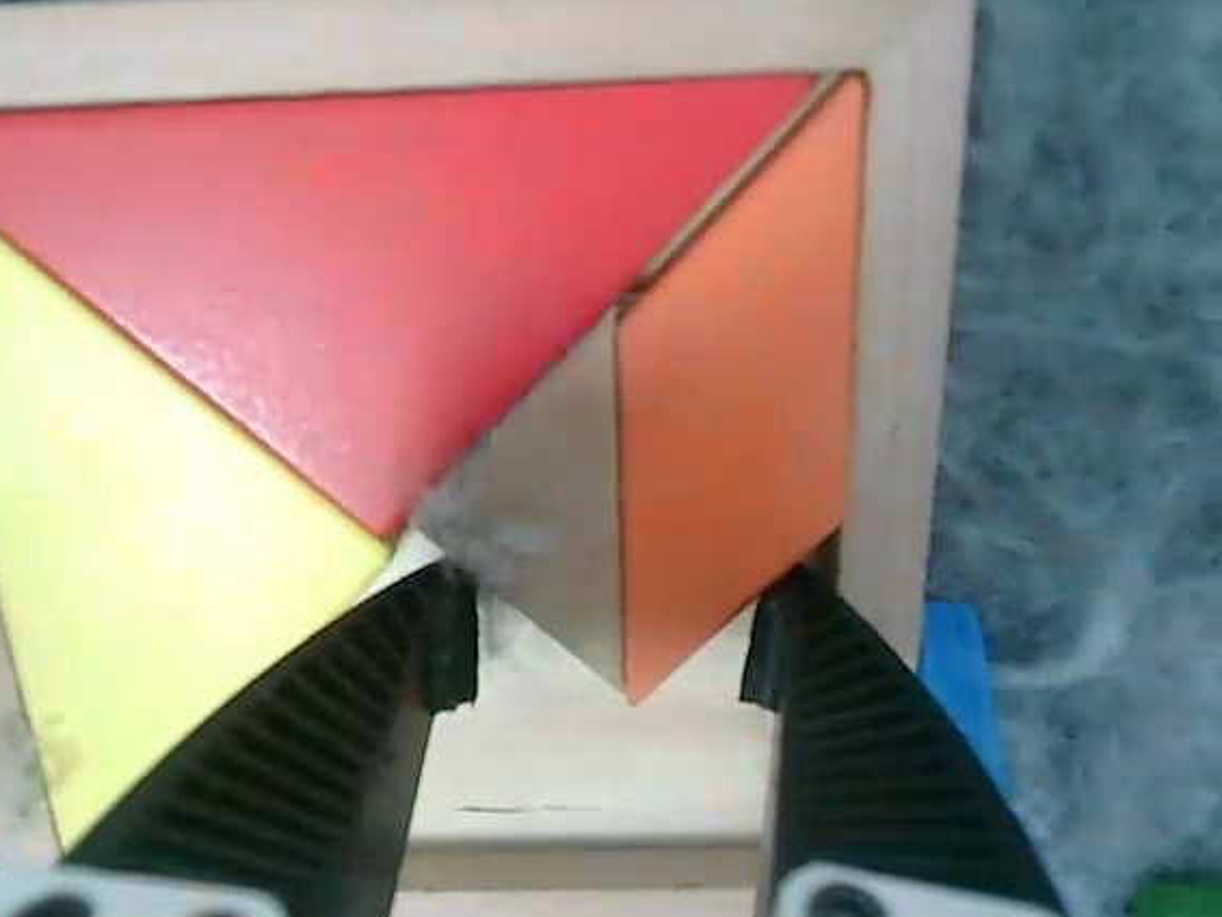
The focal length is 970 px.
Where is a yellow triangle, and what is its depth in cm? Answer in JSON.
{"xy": [165, 559], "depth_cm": 12.9}
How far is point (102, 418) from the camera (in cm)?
12.3
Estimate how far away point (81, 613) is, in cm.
13.2
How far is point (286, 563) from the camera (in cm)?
12.7
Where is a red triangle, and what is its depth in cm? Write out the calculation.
Pixel: (362, 269)
Opposite edges: (345, 98), (365, 521)
Size in pixels = sqrt((365 - 345)^2 + (521 - 98)^2) = 423 px
Real size ≈ 5.1 cm
Distance = focal length * real size / size in pixels = 970 * 5.1 / 423 = 11.7 cm
